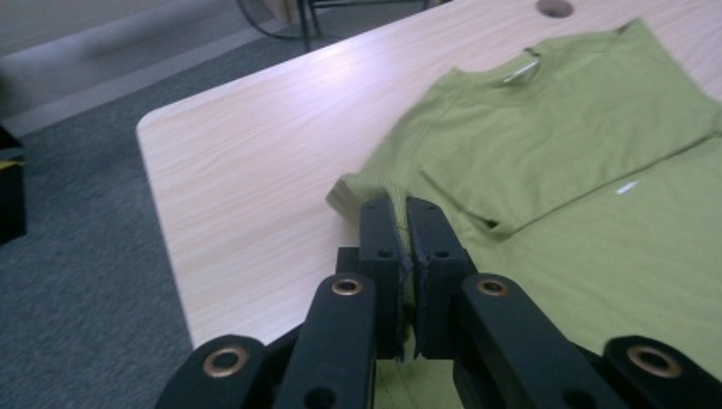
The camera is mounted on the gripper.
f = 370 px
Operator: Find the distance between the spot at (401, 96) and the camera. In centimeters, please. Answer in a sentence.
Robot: The depth of the spot at (401, 96) is 42.0 centimeters.
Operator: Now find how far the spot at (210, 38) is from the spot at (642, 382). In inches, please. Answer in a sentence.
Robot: The vector from the spot at (642, 382) to the spot at (210, 38) has a length of 68.2 inches.
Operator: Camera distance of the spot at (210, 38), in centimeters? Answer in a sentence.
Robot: From where the picture was taken, the spot at (210, 38) is about 149.7 centimeters away.
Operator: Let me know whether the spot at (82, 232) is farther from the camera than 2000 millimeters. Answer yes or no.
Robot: no
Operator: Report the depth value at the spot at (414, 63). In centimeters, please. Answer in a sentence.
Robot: In this image, the depth of the spot at (414, 63) is roughly 44.7 centimeters.
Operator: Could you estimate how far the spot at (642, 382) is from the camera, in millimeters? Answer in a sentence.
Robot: Looking through the camera, the spot at (642, 382) is about 52 millimeters away.
